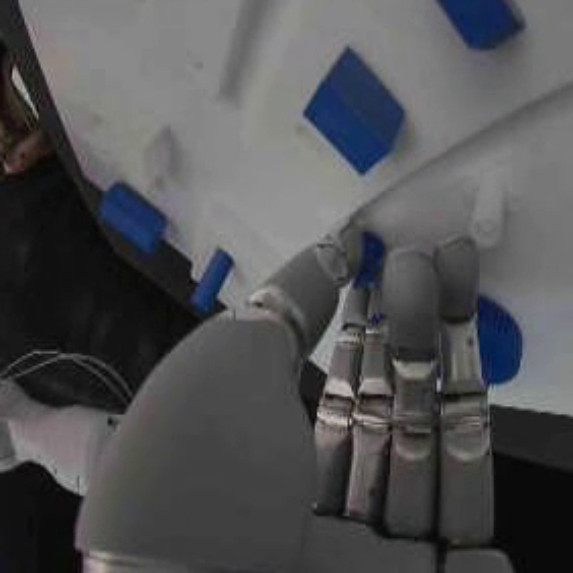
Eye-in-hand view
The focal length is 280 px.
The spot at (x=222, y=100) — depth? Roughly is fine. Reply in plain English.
11 centimeters.

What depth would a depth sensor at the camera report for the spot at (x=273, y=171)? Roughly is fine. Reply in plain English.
Somewhere near 13 centimeters.

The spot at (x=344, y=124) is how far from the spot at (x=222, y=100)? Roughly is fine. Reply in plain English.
approx 7 centimeters

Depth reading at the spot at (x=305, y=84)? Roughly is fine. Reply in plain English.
Roughly 8 centimeters.

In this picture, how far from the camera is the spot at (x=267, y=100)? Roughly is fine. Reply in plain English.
Roughly 10 centimeters.

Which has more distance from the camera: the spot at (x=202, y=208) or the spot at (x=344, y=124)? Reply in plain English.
It's the spot at (x=202, y=208).

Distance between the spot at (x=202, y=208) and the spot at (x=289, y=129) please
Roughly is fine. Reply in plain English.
I get 12 centimeters.

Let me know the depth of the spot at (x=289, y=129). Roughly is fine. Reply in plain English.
I'd estimate 10 centimeters.

